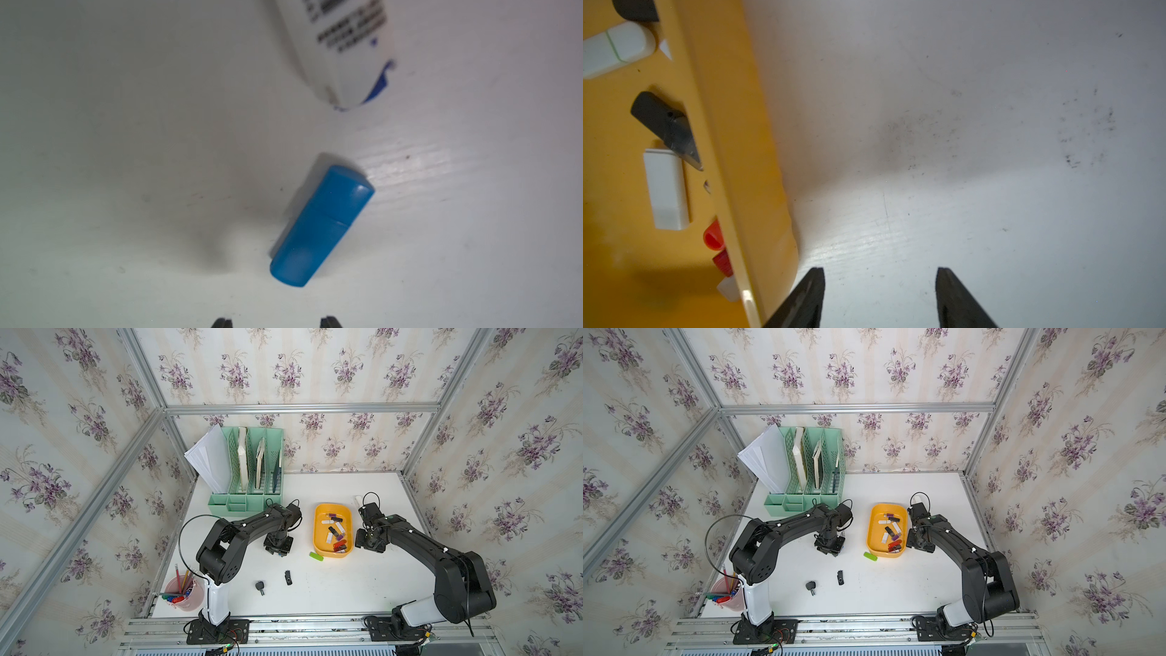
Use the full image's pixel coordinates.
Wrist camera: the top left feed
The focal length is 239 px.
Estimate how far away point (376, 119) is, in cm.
6.9
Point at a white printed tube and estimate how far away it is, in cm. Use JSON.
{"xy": [341, 47], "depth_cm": 4.7}
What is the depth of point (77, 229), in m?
0.099
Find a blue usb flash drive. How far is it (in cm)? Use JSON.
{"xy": [322, 225], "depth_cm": 8.6}
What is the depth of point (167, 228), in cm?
9.6
